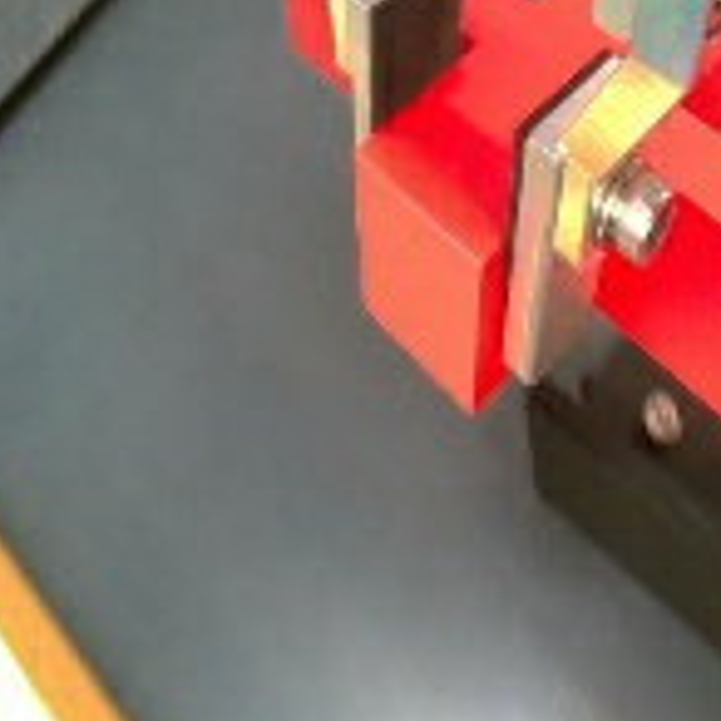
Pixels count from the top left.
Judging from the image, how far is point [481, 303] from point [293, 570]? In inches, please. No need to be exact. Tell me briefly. roughly 5 inches
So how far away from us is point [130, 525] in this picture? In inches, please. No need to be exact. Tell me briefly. Maybe 11 inches.
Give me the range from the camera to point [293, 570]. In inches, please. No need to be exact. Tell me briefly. 10 inches from the camera.
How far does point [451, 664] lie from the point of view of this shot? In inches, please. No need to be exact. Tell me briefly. That's 9 inches.
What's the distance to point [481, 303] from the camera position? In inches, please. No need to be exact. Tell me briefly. Close to 5 inches.
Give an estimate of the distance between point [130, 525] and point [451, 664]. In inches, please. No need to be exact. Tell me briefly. I'd say 5 inches.
